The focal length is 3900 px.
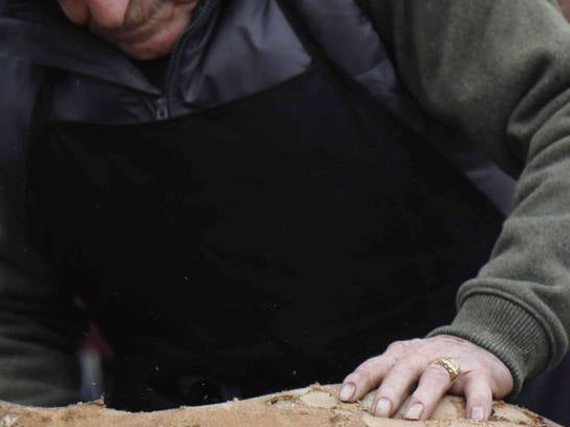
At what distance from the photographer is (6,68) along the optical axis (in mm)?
5055

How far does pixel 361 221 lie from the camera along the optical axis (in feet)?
16.4

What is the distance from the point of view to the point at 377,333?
5.13 metres

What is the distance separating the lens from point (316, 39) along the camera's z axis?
4.89 meters

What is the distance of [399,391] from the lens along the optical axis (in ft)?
14.0

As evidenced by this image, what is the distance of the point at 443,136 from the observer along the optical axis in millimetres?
5114

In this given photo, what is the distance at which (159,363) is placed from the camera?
17.5ft

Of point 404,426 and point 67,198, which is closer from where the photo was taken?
point 404,426

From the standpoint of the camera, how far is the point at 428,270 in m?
5.15

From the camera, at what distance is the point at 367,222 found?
16.5ft

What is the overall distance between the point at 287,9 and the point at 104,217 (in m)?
0.38

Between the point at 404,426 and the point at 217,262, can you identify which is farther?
the point at 217,262

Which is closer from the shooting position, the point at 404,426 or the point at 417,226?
the point at 404,426

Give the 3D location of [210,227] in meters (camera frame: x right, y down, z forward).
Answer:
(-0.09, 0.02, 4.97)

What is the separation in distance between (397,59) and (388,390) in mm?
792

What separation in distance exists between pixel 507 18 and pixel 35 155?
0.68 meters

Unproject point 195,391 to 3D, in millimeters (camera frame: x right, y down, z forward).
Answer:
(-121, 242, 5288)

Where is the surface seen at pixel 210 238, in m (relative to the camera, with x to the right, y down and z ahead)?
(-0.10, 0.03, 4.99)

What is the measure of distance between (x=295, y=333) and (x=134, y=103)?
40cm

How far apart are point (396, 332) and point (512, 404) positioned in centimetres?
56

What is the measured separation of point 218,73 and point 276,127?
3.9 inches
